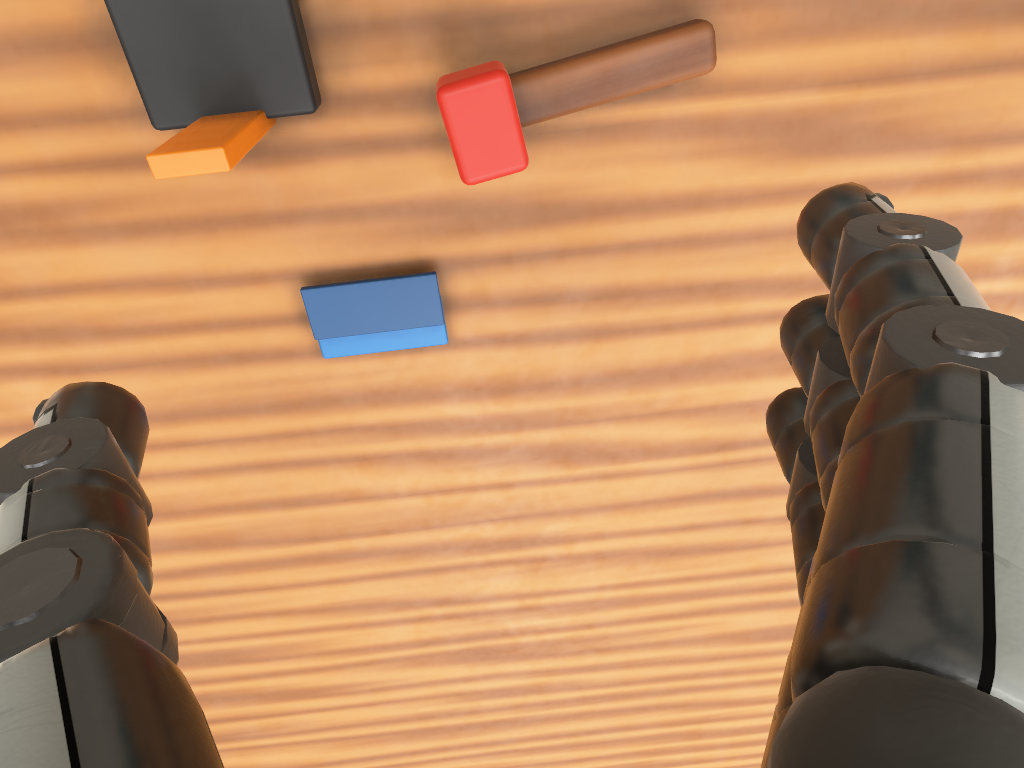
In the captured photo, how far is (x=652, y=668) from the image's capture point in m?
1.04

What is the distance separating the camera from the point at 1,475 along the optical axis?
0.341 feet

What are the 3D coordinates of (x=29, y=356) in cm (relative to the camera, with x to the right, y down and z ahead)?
(-48.0, -2.7, 64.5)

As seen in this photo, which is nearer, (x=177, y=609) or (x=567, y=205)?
(x=567, y=205)

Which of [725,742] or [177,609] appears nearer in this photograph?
[177,609]

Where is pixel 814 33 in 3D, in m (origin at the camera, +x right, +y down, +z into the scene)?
(0.253, -0.293, 0.542)

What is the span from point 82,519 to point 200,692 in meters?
1.07

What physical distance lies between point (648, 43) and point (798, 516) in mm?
486

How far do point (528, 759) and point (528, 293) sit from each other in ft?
3.05

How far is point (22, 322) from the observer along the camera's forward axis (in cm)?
62.4

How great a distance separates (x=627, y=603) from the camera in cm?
94.6

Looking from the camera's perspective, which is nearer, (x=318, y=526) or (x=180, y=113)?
(x=180, y=113)

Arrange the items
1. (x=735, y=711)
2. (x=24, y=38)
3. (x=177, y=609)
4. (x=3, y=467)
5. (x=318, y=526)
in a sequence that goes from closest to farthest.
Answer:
(x=3, y=467) < (x=24, y=38) < (x=318, y=526) < (x=177, y=609) < (x=735, y=711)

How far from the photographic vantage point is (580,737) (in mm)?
1146

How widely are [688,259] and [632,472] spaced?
282 mm

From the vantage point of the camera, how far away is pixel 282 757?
3.606 feet

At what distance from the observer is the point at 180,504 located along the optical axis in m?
0.77

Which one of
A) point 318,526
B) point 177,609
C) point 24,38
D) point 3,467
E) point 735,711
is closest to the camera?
point 3,467

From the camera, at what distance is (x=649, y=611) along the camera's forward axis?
961 millimetres

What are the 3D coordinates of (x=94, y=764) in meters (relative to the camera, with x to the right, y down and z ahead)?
(-0.040, 0.037, 0.062)

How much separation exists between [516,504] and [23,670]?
756 millimetres

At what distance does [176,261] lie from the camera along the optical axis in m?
0.60

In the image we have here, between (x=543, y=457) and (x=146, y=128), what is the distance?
51.3 centimetres
